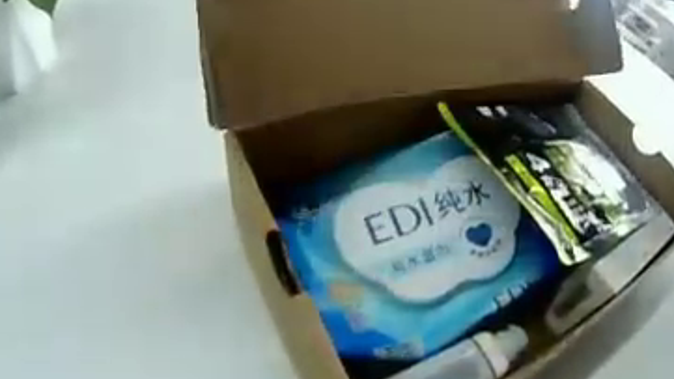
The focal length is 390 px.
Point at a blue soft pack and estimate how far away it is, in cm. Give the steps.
Location: (413, 243)
Endpoints: (370, 163), (464, 335)
Span in the image = √((464 − 370)² + (335 − 163)²) = 196 px
Actual span ≈ 11.2 cm
Distance from the camera = focal length × actual span ÷ span in the image = 390 × 11.2 ÷ 196 = 22.3 cm
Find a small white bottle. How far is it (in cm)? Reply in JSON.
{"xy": [454, 374], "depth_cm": 18.4}
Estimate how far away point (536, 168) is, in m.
0.212
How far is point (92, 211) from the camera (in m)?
0.238
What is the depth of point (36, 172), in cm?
24.8
